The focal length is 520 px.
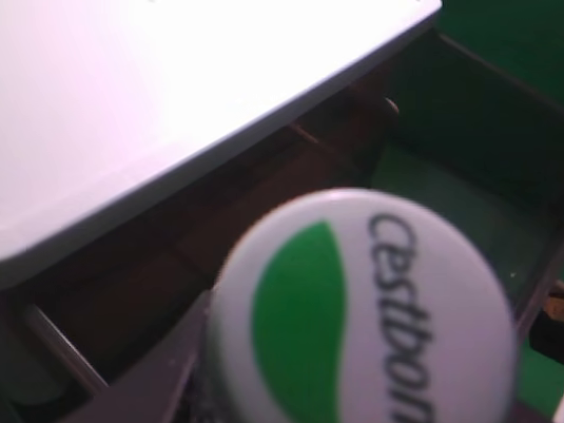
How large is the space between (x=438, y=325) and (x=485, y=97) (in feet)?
1.081

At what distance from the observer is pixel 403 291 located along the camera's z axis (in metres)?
0.066

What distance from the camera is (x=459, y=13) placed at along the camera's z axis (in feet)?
1.756

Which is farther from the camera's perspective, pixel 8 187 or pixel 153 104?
pixel 153 104

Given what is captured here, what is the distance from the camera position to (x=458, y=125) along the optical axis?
0.399 meters

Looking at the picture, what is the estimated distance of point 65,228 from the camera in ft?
0.631

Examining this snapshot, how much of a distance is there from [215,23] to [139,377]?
0.822ft

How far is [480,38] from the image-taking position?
1.773 feet

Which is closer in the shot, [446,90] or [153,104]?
[153,104]

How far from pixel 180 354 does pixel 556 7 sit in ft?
1.740

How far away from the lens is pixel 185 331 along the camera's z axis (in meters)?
0.096

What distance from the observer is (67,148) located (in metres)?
0.217

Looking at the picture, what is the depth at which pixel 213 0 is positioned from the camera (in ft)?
1.025

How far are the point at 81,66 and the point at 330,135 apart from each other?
0.643ft

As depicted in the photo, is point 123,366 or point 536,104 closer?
point 123,366

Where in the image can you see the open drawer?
[529, 132]

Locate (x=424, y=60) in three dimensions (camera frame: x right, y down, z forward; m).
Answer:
(0.104, -0.110, 0.374)

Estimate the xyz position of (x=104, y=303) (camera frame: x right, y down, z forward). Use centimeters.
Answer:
(-9.4, 4.9, 28.2)
